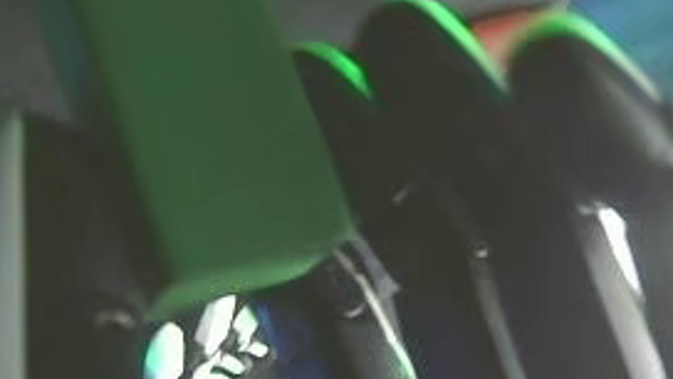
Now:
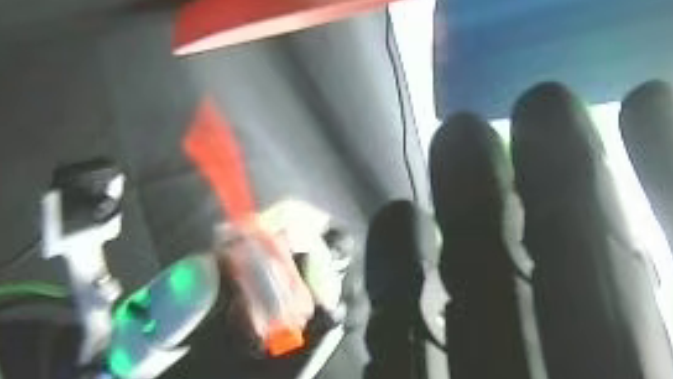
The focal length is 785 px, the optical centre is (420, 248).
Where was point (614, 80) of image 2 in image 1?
out of view
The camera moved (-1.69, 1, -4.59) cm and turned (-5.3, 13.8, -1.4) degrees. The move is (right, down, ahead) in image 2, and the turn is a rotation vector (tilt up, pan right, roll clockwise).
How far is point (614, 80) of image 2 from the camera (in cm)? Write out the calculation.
Match in image 1: out of view, so can't triangulate
Depth by eye: about 20.7 cm
